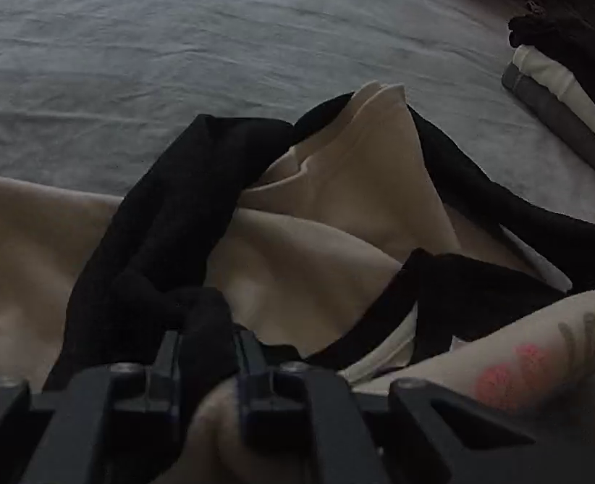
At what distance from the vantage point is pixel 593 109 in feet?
1.77

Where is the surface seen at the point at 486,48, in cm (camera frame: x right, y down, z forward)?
(28.3, -27.1, 71.8)

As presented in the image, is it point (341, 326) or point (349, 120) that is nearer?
point (341, 326)

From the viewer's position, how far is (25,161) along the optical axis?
303 millimetres

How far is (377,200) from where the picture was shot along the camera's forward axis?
13.80 inches

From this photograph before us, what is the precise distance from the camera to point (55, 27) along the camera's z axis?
42.8 centimetres

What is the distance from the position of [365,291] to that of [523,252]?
0.16 metres

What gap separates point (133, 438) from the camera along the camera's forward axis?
9.1 centimetres

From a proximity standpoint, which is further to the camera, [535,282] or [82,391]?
[535,282]

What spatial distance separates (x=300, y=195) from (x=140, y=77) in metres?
0.18

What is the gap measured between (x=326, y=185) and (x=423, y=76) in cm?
30.6

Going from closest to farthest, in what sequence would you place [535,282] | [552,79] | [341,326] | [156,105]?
[341,326] < [535,282] < [156,105] < [552,79]

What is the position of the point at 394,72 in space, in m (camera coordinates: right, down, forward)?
(0.109, -0.180, 0.562)

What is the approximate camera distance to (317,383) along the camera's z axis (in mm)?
98

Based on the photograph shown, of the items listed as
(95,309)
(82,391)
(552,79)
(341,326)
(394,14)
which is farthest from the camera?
(394,14)

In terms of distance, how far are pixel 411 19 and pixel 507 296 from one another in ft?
1.74

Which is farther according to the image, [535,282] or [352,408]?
[535,282]

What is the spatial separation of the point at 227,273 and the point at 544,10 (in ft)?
3.56

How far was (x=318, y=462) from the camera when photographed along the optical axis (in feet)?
0.24

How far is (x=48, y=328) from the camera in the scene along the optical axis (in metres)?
0.22

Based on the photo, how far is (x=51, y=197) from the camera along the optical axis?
25.2 cm

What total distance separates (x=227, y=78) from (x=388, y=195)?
0.18 meters

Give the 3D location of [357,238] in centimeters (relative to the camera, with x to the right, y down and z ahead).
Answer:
(3.7, -0.2, 33.7)
